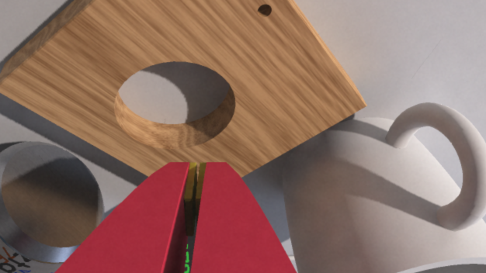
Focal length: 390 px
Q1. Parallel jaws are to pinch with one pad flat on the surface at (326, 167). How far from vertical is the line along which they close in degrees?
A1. 84

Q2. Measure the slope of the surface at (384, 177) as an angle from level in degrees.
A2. 87

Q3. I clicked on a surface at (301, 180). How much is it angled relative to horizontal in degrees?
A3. 83

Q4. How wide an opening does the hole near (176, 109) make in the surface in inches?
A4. 1.8

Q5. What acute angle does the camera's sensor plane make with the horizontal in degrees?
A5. 49

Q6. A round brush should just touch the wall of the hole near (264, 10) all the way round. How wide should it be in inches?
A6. 0.2

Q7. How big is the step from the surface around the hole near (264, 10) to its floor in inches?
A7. 0.2

